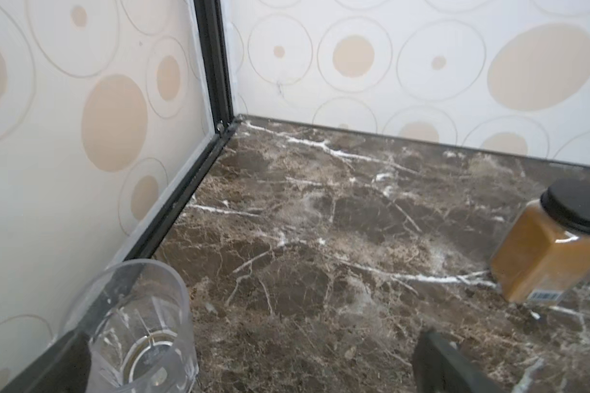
the spice jar offset from fingertips along pointing direction:
124 mm
the spice jar left-right offset from the gripper axis:
right by 224 mm
